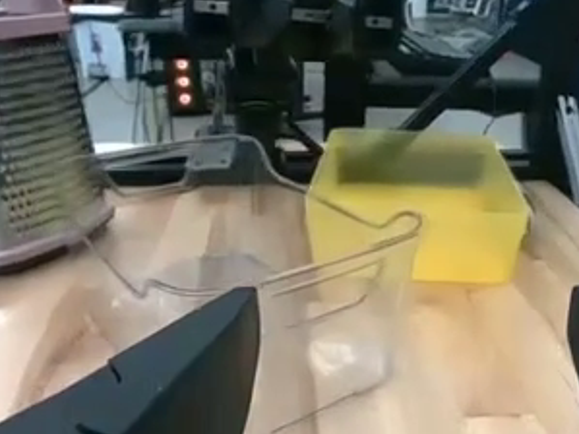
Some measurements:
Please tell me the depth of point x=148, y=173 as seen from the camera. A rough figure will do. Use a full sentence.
Point x=148, y=173 is at a depth of 74 centimetres.

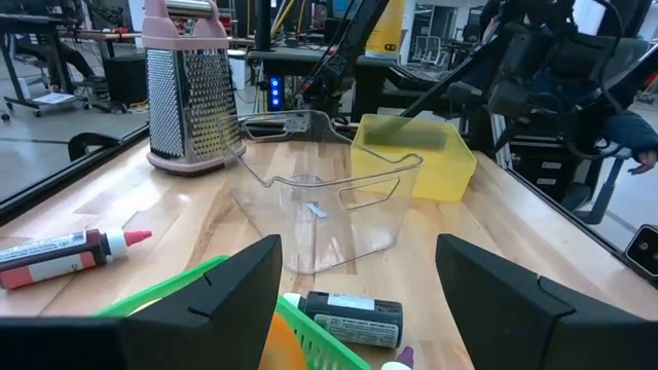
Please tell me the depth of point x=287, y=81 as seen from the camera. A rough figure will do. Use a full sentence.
Point x=287, y=81 is at a depth of 107 centimetres.

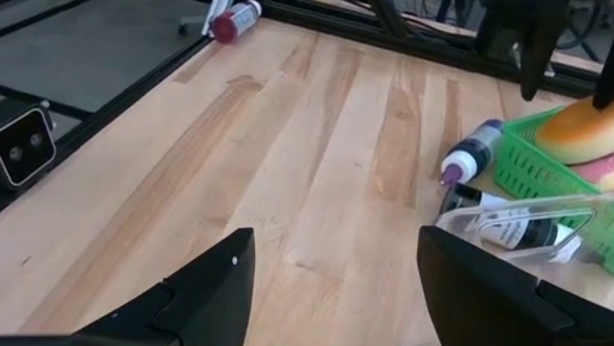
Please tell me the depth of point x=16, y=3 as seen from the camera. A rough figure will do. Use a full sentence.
Point x=16, y=3 is at a depth of 251 centimetres.

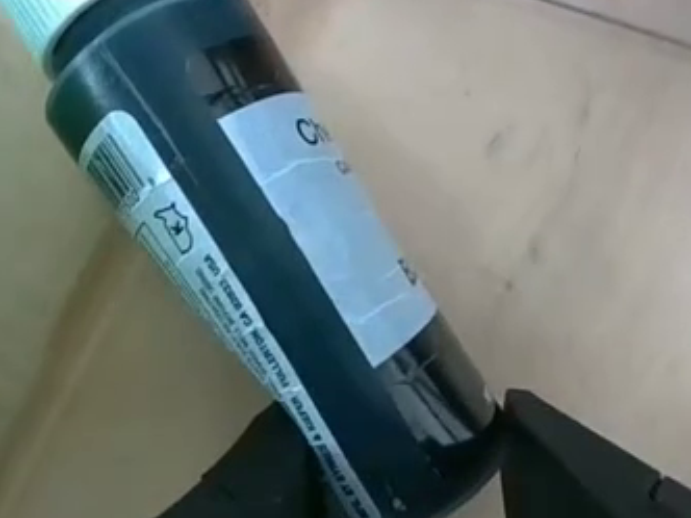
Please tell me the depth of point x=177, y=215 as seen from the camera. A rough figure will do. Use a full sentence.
Point x=177, y=215 is at a depth of 8 centimetres.

